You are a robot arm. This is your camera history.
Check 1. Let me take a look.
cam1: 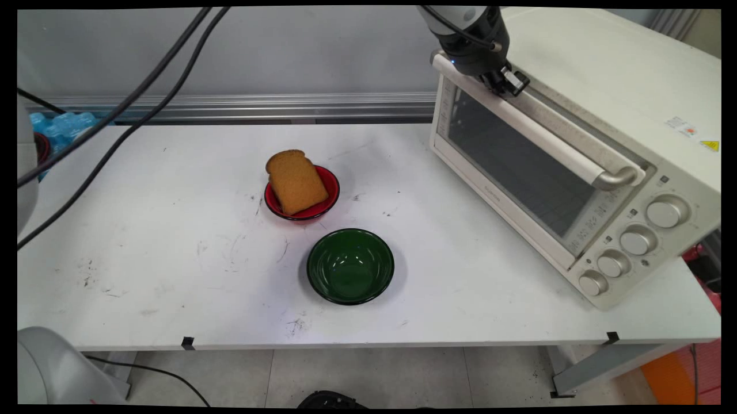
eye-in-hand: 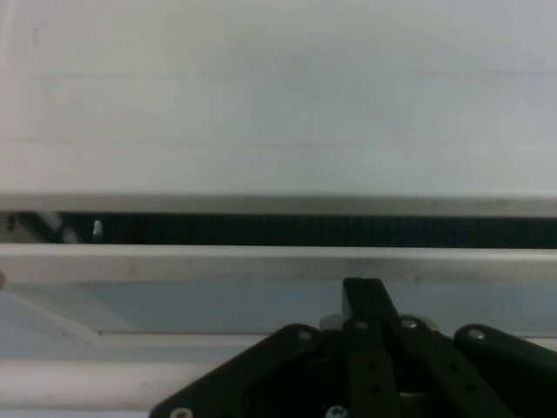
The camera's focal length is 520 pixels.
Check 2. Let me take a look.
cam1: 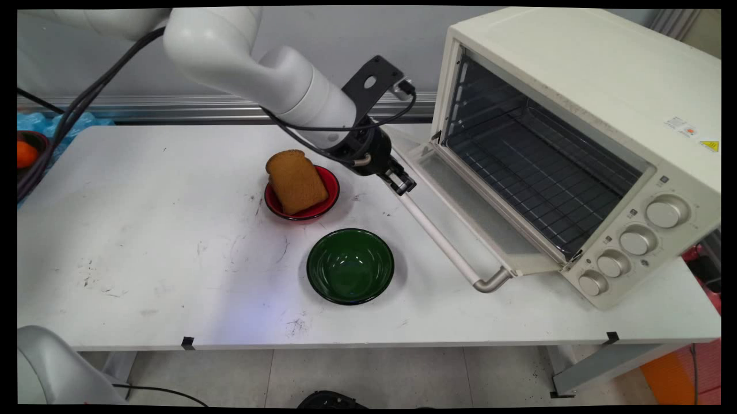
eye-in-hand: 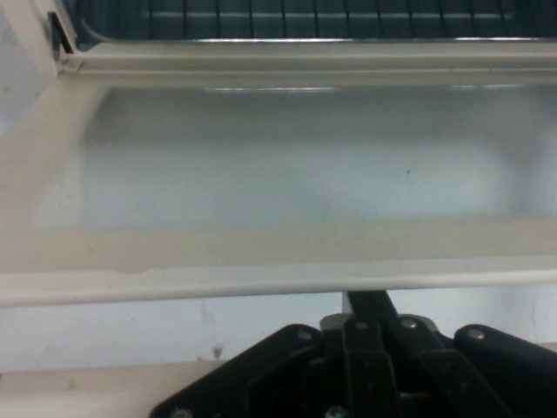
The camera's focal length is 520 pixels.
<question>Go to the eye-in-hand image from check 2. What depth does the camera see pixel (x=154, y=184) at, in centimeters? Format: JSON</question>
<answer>{"value_cm": 36.9}</answer>
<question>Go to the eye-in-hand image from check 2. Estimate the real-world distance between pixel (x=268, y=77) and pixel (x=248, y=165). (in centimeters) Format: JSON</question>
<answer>{"value_cm": 6.8}</answer>
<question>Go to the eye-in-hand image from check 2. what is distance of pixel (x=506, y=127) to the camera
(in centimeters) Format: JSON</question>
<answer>{"value_cm": 40.6}</answer>
